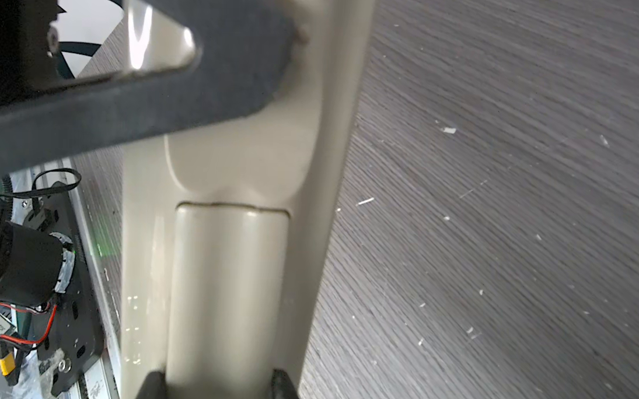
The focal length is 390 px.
> What's the distance to the battery cover near (x=226, y=285) from the camera position?
A) 49 millimetres B) 30 millimetres C) 82 millimetres
C)
> camera to the point at (x=247, y=194) distance pls
A) 25 millimetres B) 138 millimetres C) 78 millimetres D) 45 millimetres
C)
> Tell which is farther away: the point at (x=227, y=302) or the point at (x=596, y=173).
A) the point at (x=227, y=302) B) the point at (x=596, y=173)
B)
> what depth is the point at (x=293, y=126) at
A) 480 millimetres B) 261 millimetres C) 77 millimetres D) 141 millimetres
C)
> Farther one, the point at (x=28, y=317) or the point at (x=335, y=10)?
A) the point at (x=28, y=317) B) the point at (x=335, y=10)
A)
> Between the battery cover near (x=226, y=285) and the point at (x=227, y=302), what's the distance?
4 millimetres.
> Tell me if the point at (x=187, y=385) is beyond 41 millimetres from the camera.
A) Yes B) No
A)
